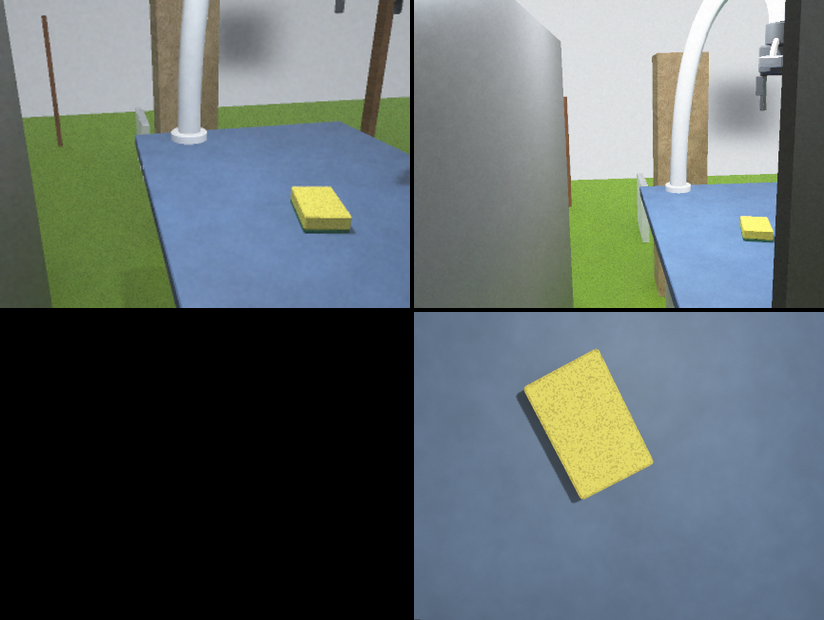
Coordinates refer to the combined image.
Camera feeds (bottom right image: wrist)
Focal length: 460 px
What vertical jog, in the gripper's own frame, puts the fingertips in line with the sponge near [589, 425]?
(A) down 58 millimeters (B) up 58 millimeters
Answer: B
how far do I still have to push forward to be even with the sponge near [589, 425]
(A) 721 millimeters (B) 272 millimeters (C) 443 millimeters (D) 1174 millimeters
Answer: B
